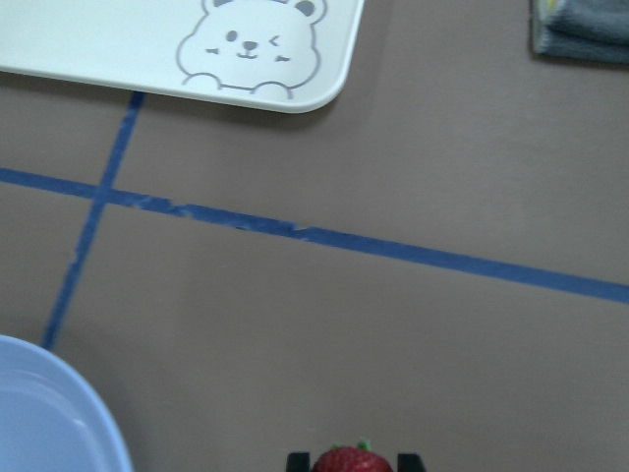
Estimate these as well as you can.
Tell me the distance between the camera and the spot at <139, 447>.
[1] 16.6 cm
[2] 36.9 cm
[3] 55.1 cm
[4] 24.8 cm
4
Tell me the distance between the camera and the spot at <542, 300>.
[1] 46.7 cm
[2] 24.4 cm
2
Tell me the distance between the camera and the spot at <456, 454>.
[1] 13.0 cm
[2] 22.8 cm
2
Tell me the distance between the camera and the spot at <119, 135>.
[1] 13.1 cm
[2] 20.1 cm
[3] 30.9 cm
3
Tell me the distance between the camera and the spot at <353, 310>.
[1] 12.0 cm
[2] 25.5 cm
2
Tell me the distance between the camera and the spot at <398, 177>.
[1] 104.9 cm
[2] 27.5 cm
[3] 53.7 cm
2
